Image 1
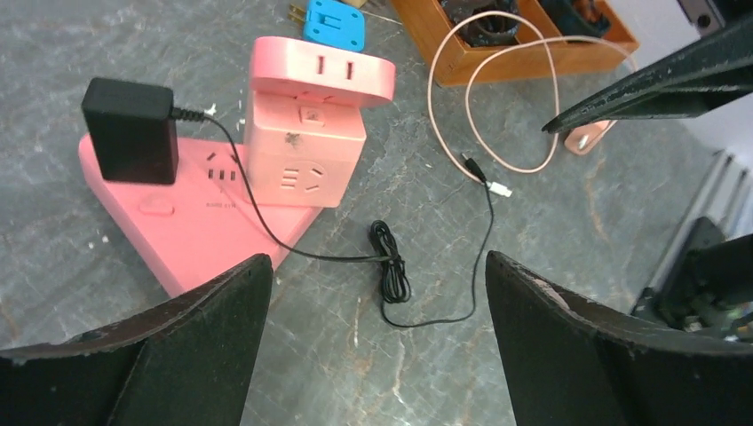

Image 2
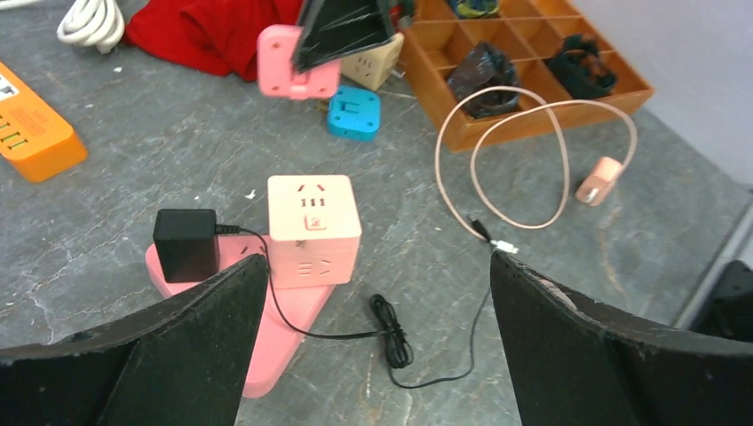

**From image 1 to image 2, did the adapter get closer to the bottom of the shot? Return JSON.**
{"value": "yes"}

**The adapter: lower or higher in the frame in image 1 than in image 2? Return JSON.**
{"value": "higher"}

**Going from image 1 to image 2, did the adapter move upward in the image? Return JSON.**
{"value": "no"}

